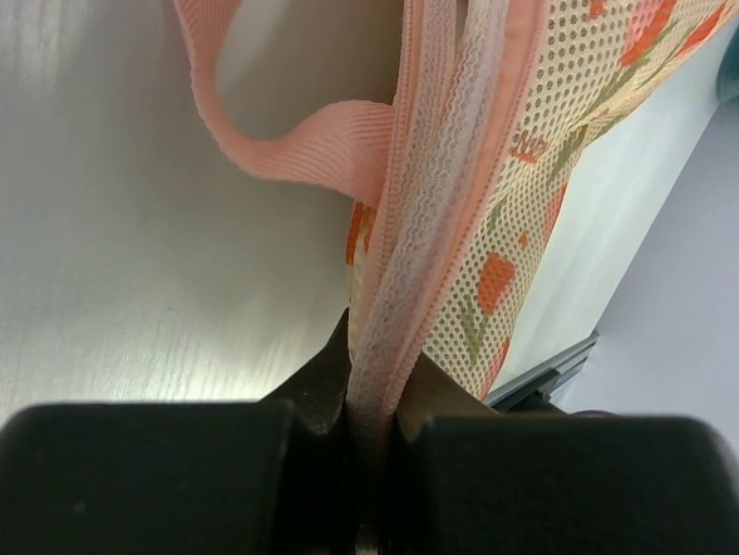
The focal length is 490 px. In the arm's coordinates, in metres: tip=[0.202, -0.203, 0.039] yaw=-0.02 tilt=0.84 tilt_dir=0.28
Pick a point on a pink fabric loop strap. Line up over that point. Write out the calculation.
Pink fabric loop strap: pixel (336, 150)
Spot straight below the gripper: (300, 271)
Gap right in the image ≈ -0.008 m (measured parallel to the ground, though from here the point appears right of the landing spot)
Gap up in the image ≈ 0.058 m
Image right, in the arm's axes = (cos(yaw), sin(yaw)) = (cos(-0.02), sin(-0.02)) = (1.000, -0.020)
Image up, in the arm's axes = (-sin(yaw), cos(yaw)) = (0.020, 1.000)
Move = gap right * image right + gap up * image up = -0.008 * (1.000, -0.020) + 0.058 * (0.020, 1.000) = (-0.007, 0.058) m
Goal = tip + move = (0.202, -0.203) + (-0.007, 0.058) = (0.195, -0.145) m
Length of the move = sqrt((-0.007)^2 + 0.058^2) = 0.058 m
Lined up to begin with (within 0.02 m)? 0.058 >= 0.02, so no
